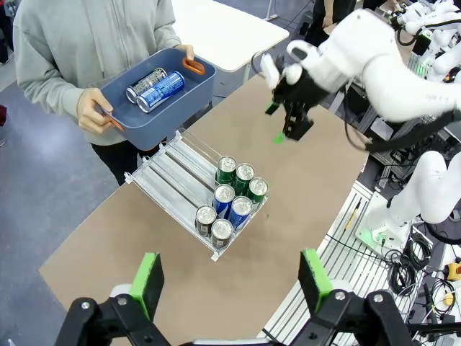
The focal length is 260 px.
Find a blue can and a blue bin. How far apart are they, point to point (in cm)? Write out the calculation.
Blue can: pixel (171, 84), depth ≈ 65.3 cm
Blue bin: pixel (145, 130), depth ≈ 55.6 cm
Gap across the image ≈ 14.5 cm
Depth gap = 65.3 − 55.6 = 9.7 cm
Straight-line distance = √(gap across the image² + depth gap²) = √(14.5² + 9.7²) = 17.4 cm
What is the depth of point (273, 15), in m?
3.168
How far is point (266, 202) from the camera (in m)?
0.806
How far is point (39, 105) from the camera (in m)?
1.998
